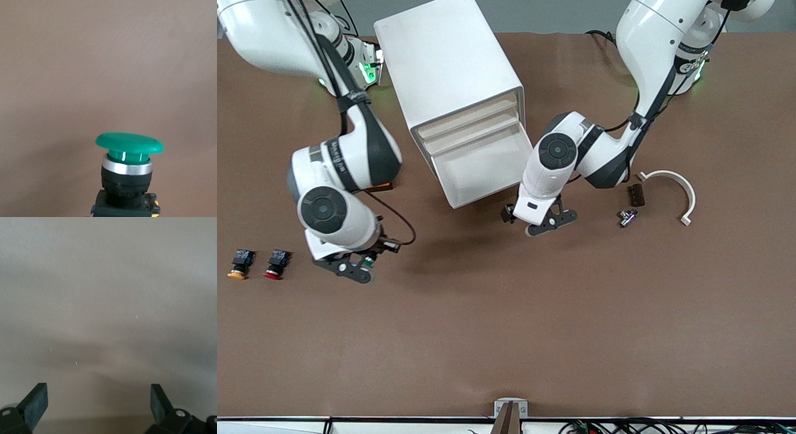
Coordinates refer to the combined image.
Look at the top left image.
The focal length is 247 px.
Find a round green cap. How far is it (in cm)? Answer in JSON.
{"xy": [128, 144], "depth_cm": 12.9}
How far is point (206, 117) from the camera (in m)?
0.31
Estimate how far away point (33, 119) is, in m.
0.28
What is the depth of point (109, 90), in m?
0.28
